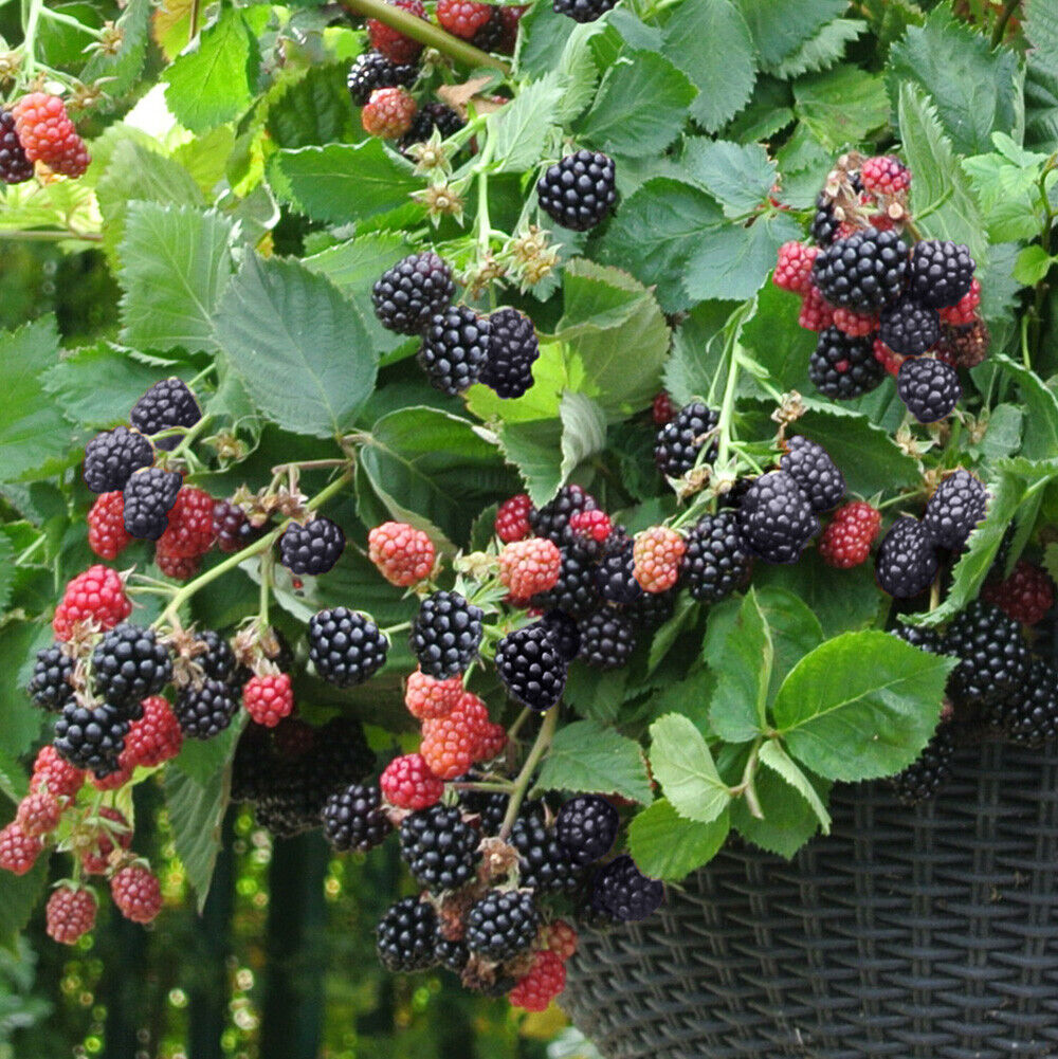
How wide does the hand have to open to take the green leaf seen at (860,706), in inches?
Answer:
1.5 in.
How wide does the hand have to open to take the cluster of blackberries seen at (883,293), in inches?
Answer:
1.9 in.
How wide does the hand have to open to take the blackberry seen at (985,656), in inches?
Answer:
0.9 in.
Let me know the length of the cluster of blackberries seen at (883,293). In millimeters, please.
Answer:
72 mm.
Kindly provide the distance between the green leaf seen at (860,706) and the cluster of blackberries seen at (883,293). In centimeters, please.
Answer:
11.0 cm.
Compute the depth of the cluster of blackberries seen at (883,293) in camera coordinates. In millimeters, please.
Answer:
643 mm.
